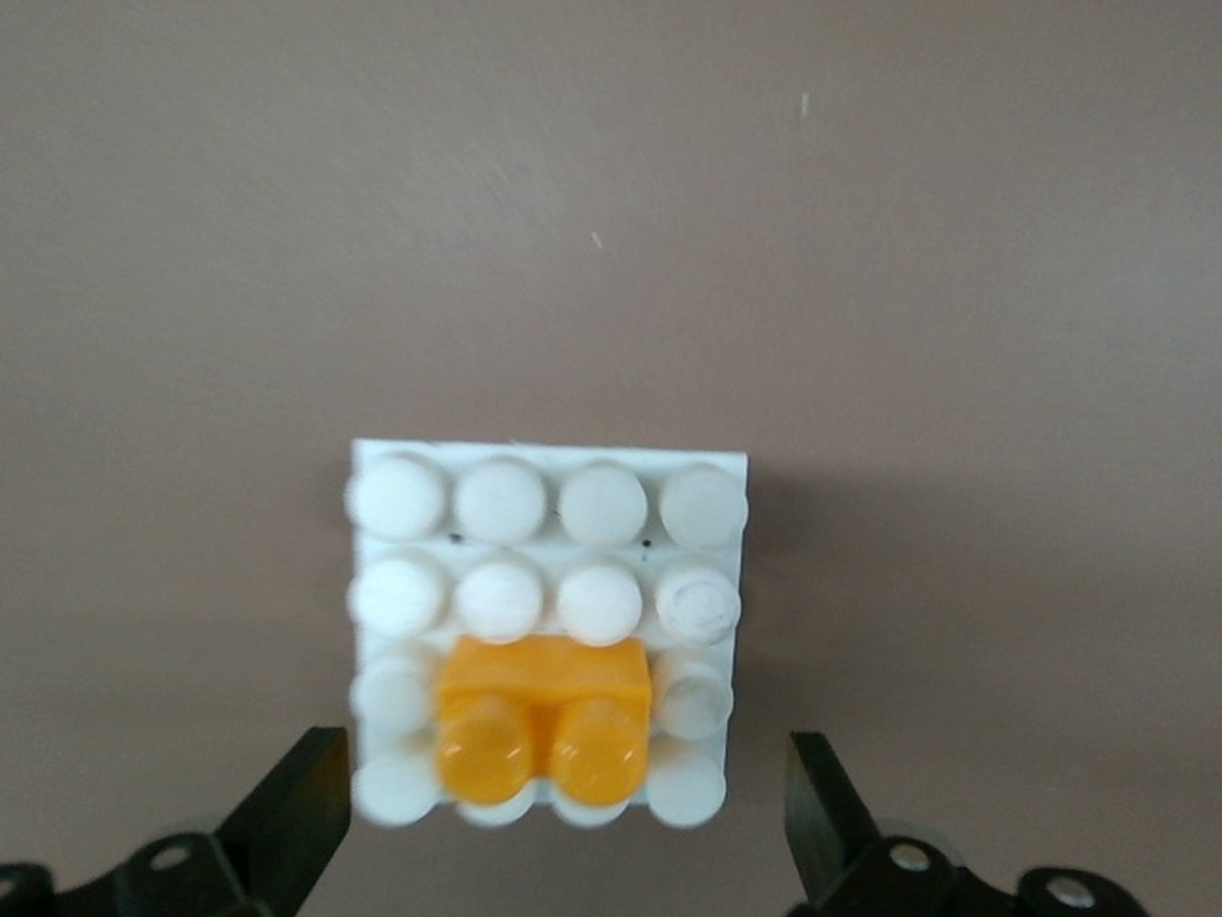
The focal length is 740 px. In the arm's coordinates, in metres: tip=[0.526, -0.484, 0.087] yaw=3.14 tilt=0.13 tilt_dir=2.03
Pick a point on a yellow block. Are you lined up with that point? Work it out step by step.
Yellow block: at (545, 711)
Where the gripper would land: (571, 620)
Gap right in the picture: about -0.008 m
Gap up in the picture: about -0.018 m
Picture right, in the arm's axes = (cos(yaw), sin(yaw)) = (cos(3.14), sin(3.14)) = (-1.000, 0.002)
Picture up, in the arm's axes = (-sin(yaw), cos(yaw)) = (-0.002, -1.000)
Move = gap right * picture right + gap up * picture up = -0.008 * (-1.000, 0.002) + (-0.018) * (-0.002, -1.000) = (0.008, 0.018) m
New position = tip + move = (0.526, -0.484) + (0.008, 0.018) = (0.534, -0.466) m
Distance to move = sqrt(0.008^2 + 0.018^2) = 0.01970 m
Lined up (within 0.02 m)? 0.01970 < 0.02, so yes
